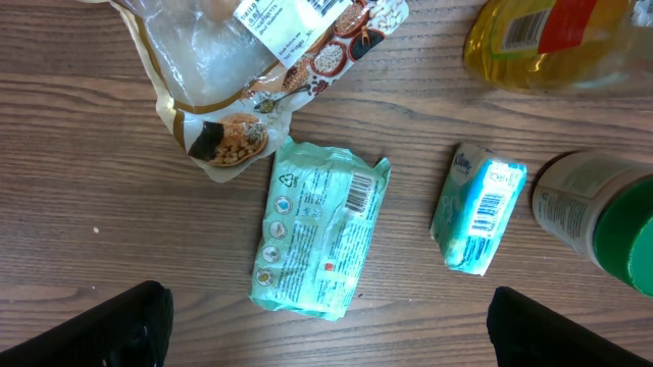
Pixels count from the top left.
Judged by actual dimensions rather than image size, the smaller of the small blue tissue pack at <486, 177> and the green packet at <328, 189> is the small blue tissue pack.
Carrying the small blue tissue pack at <486, 177> to the green packet at <328, 189> means a horizontal move to the left in the frame.
The way the yellow bottle at <549, 46> must go, vertically in the frame, to land at the green packet at <328, 189> is down.
The small blue tissue pack at <486, 177> lies, in relation to the barcode label at <361, 188>, on the right side of it in the image.
To be in the horizontal centre of the wrist-camera image, the yellow bottle at <549, 46> would need to be nudged to the left.
toward the yellow bottle at <549, 46>, the camera-relative depth direction for the green packet at <328, 189>: closer
